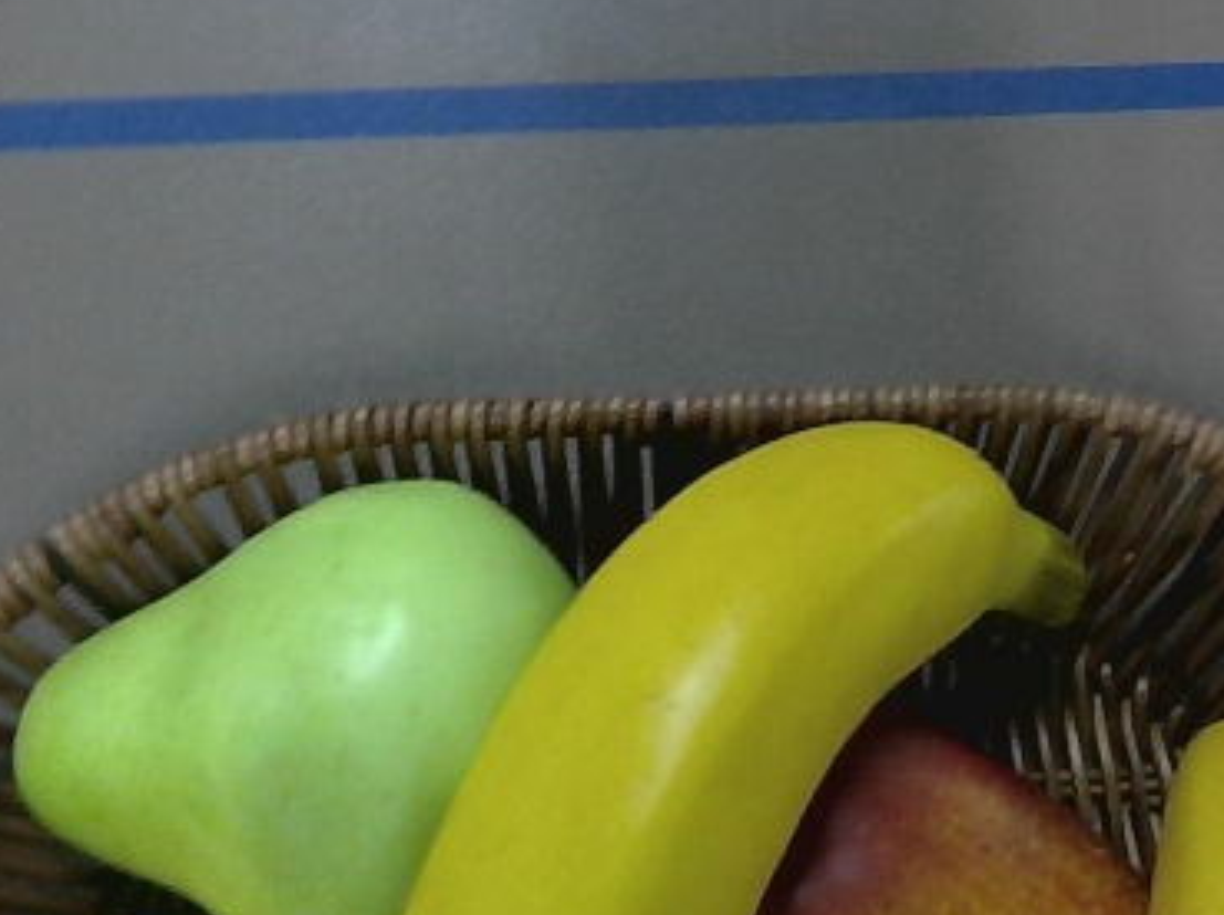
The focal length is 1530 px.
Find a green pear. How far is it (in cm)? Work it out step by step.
Position in the image: (260, 744)
Endpoints: (177, 890), (381, 484)
Apparent span = √((381 - 177)² + (890 - 484)²) = 454 px
Actual span ≈ 6.5 cm
Depth = focal length × actual span / apparent span = 1530 × 6.5 / 454 = 21.9 cm
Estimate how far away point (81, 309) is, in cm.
29.9
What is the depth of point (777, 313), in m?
0.30
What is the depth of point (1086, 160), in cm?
31.4
